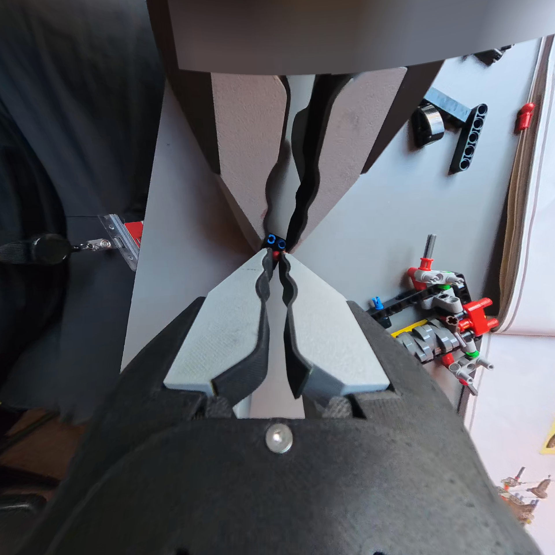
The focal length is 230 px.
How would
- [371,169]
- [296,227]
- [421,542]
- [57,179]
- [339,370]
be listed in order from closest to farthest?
[421,542], [339,370], [296,227], [371,169], [57,179]

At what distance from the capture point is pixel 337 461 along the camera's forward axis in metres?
0.046

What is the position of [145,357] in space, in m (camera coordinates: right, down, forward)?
(-0.040, 0.024, 0.071)

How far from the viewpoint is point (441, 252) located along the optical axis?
0.168 meters

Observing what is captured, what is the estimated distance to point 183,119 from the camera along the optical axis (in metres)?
0.142

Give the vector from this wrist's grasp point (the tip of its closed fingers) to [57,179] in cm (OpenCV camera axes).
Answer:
(-22.7, -8.7, 8.7)

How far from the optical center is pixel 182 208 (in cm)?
15.2

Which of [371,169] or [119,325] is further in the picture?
[119,325]

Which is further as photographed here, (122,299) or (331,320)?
(122,299)

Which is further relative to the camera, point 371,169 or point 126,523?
point 371,169

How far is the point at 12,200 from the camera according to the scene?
192mm

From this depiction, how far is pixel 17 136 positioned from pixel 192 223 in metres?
0.214

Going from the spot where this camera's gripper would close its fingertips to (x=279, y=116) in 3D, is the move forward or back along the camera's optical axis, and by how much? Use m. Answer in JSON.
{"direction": "back", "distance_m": 0.070}

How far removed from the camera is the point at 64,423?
0.296 metres

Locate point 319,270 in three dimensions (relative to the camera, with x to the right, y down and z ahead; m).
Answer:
(0.030, -0.005, 0.165)

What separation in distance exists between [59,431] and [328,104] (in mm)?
1278

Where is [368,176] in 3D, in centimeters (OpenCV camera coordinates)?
(6.1, -6.7, 15.5)

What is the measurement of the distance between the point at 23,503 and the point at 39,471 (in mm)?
1034

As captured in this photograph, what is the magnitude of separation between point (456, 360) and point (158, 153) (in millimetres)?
261

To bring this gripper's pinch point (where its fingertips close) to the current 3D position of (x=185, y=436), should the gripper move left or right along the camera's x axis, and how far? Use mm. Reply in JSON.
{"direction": "left", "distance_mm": 19}

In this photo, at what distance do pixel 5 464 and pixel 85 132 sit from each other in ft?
4.030

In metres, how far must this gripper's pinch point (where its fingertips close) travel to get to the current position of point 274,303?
0.037

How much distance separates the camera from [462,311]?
0.493 feet

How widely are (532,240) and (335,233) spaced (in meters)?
0.129

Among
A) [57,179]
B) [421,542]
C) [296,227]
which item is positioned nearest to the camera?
[421,542]

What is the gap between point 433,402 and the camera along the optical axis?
0.060m

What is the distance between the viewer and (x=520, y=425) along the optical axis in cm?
19.7
